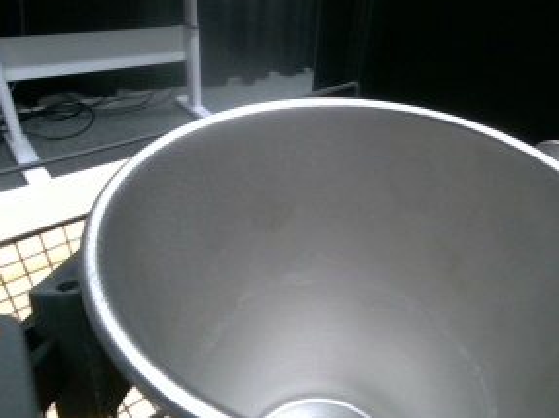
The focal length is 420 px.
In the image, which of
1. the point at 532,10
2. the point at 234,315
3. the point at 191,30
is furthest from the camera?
the point at 191,30

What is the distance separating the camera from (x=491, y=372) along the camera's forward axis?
0.280ft

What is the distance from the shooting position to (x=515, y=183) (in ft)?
0.262

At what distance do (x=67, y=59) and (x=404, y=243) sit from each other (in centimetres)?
182.7

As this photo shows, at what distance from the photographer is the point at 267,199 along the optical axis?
3.92 inches

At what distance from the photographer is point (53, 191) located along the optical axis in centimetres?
40.9

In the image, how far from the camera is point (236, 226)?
0.097 metres

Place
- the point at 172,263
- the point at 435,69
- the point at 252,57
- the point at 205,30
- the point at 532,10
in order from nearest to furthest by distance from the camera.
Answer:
the point at 172,263 → the point at 532,10 → the point at 435,69 → the point at 205,30 → the point at 252,57

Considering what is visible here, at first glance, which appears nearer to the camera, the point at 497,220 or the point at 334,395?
the point at 497,220

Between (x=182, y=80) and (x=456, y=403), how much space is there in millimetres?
2342

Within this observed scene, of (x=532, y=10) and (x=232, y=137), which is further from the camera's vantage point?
(x=532, y=10)

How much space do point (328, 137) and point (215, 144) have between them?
0.026m

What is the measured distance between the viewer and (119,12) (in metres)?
1.883

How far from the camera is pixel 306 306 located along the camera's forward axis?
0.121 metres

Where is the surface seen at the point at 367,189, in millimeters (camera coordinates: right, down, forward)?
(21, -5, 102)

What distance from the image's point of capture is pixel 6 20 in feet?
5.436

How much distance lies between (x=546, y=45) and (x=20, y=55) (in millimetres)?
1689

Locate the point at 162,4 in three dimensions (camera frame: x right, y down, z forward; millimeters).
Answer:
(-542, -953, 1969)

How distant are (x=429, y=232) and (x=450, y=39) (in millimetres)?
1379

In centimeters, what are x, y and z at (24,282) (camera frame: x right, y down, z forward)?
(-18.8, 5.5, 32.1)

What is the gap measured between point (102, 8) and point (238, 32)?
0.689m

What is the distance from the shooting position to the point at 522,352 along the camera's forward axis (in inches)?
3.03

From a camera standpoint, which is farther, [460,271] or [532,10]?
[532,10]
